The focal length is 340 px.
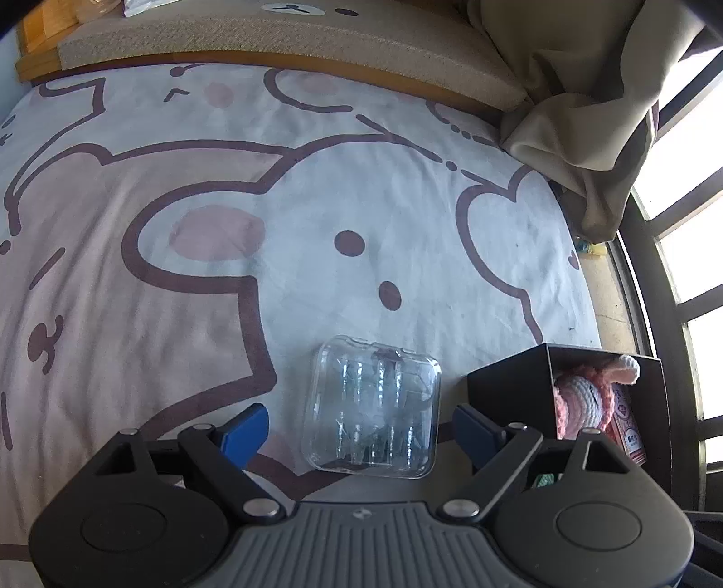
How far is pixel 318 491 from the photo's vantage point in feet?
0.503

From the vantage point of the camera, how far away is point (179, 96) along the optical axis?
0.244m

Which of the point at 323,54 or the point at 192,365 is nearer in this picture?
the point at 192,365

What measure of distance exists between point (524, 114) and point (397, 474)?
41.0cm

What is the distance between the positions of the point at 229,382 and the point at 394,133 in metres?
0.259

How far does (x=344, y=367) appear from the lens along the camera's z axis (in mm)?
178

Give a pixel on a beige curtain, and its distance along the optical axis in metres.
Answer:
(584, 104), 0.309 metres

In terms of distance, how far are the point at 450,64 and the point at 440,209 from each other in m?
0.186

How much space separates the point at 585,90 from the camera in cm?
31.6

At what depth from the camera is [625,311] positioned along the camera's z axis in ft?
1.340

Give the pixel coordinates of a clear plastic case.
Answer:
(372, 407)

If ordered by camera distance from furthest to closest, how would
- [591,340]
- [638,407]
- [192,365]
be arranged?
1. [591,340]
2. [638,407]
3. [192,365]

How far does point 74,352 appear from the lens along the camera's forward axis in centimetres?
13.9

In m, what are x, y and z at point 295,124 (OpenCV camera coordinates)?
(-0.055, -0.147, 0.262)

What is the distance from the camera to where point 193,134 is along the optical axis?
0.227 m

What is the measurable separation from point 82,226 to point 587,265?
572 millimetres

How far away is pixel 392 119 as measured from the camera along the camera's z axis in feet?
1.007

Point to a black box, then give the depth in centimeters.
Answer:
(506, 385), 17.3 centimeters

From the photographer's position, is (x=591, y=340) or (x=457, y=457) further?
(x=591, y=340)

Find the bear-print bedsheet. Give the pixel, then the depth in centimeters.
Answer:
(371, 190), 25.2 centimeters

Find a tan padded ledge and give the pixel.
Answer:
(294, 40)

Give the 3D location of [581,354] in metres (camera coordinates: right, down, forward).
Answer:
(0.137, 0.034, 0.175)
